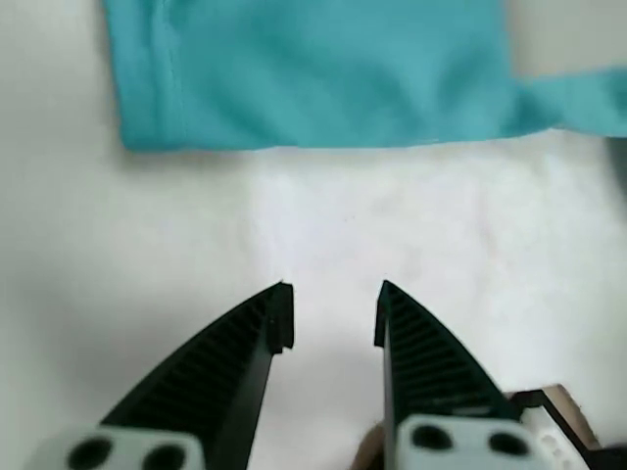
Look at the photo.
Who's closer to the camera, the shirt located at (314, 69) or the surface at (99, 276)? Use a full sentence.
Between the shirt located at (314, 69) and the surface at (99, 276), the lens is nearest to the shirt located at (314, 69).

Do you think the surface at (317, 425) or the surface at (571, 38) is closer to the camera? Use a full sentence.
Checking the surface at (317, 425) against the surface at (571, 38), the one with less depth is the surface at (571, 38).

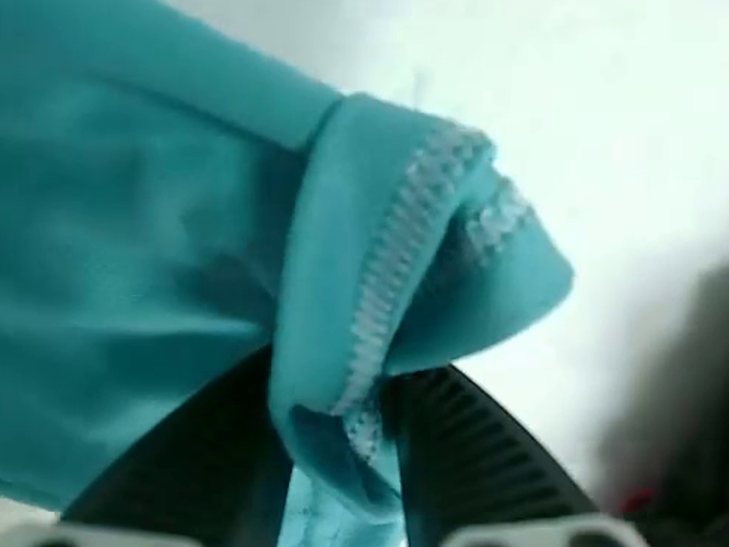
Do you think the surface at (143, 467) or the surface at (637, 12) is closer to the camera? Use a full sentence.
Checking the surface at (143, 467) against the surface at (637, 12), the one with less depth is the surface at (143, 467).

